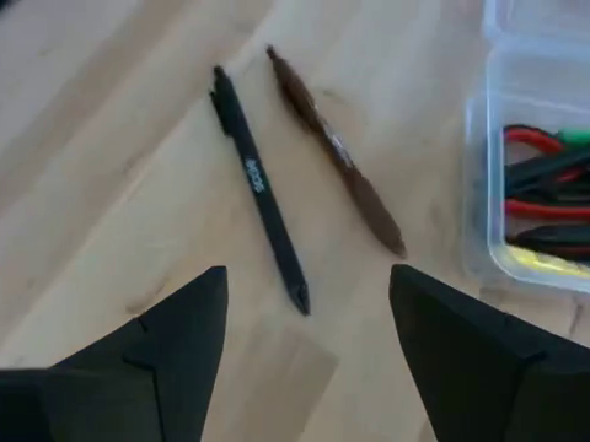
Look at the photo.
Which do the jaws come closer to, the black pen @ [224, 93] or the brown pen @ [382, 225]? the brown pen
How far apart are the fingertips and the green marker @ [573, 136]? 18.9 cm
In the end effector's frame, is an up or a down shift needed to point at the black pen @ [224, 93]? up
